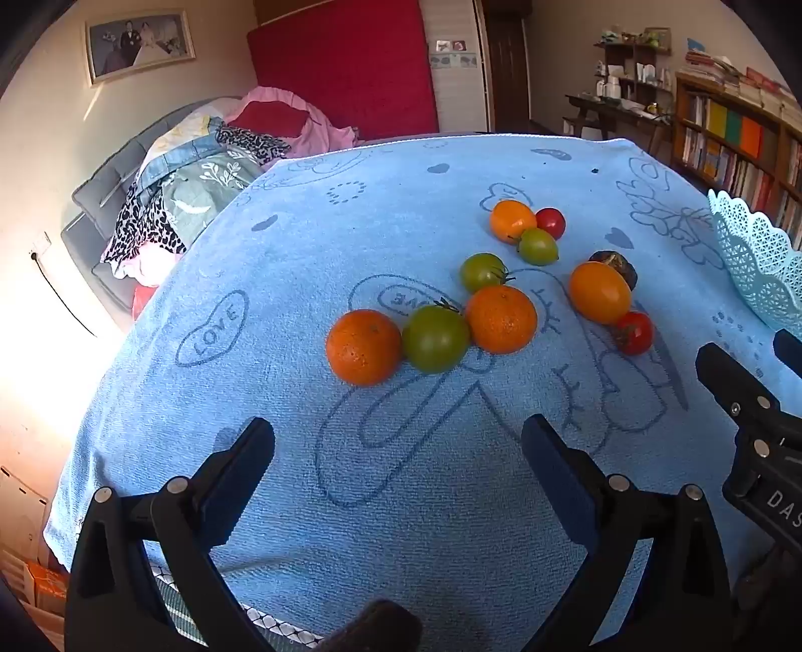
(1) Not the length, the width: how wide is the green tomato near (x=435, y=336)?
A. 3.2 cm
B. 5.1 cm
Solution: A.
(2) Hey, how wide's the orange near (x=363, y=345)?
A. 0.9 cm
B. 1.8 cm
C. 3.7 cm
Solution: C.
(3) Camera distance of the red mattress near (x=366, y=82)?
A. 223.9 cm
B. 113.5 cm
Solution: A.
